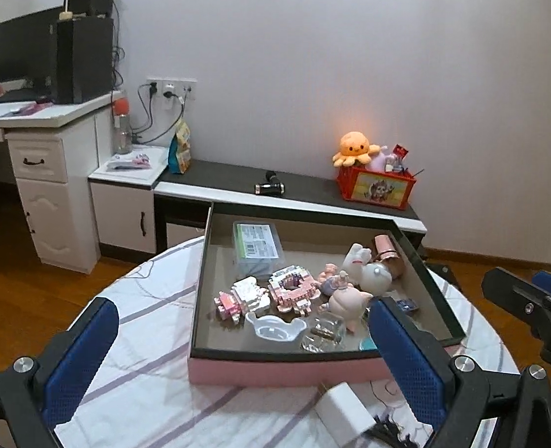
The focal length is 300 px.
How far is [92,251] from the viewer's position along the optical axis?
1.21m

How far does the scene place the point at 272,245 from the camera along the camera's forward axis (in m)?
0.38

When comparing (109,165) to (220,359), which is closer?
(220,359)

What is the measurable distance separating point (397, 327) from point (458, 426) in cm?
4.5

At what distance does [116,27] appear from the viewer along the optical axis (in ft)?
3.48

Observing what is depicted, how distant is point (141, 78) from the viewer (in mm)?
1214

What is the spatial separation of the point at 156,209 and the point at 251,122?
590 mm

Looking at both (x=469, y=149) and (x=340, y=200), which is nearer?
(x=340, y=200)

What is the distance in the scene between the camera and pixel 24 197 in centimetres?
93.3

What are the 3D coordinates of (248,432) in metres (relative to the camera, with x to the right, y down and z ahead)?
(-0.017, 0.176, 0.211)

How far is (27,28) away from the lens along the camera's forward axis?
2.822ft

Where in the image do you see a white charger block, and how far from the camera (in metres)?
(342, 413), 0.208 metres

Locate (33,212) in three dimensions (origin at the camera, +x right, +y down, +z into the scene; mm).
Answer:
(-1009, -39, 977)

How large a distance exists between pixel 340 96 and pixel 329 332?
1242mm

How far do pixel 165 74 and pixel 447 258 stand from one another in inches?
77.56

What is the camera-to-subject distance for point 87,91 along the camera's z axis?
3.251ft

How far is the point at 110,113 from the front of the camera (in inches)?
45.13

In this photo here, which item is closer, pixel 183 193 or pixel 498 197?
pixel 183 193

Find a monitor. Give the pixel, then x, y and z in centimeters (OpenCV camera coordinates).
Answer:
[22,50], at (-122.3, -85.8, 91.5)
